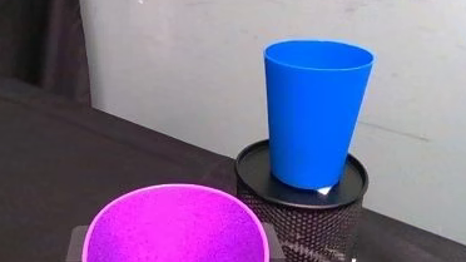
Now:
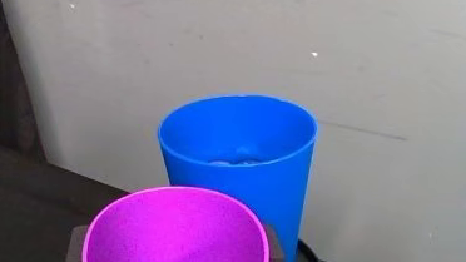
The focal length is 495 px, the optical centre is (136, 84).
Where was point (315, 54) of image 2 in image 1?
hidden
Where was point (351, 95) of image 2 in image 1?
[383, 98]
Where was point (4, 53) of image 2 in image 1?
[73, 37]
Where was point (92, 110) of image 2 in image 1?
[143, 98]
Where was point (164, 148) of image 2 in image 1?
[272, 56]
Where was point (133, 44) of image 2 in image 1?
[192, 40]
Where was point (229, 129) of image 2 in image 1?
[309, 62]
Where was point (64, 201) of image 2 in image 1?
[139, 145]
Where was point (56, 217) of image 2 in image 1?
[134, 155]
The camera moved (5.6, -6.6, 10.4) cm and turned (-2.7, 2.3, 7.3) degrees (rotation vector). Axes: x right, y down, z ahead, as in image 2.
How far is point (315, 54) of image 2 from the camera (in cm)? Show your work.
Same point in image 1: hidden, so can't triangulate
Estimated depth ~ 58.1 cm
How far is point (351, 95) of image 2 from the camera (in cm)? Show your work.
Same point in image 1: (383, 98)
Lens distortion: small
With the camera's turn undone = (383, 98) rotated by (2.7, -2.3, -7.3) degrees = (357, 45)
Shift in y = 45 - 95 = -50 px
Pixels from centre = 45 - 84 = -39 px
Depth = (focal length * move down - pixels from centre * move ahead) / shift = (495 * (-6.6) - (-39) * 10.4) / (-50) = (-3267 - (-405.6)) / (-50) = -2861.4 / (-50) = 57.2 cm
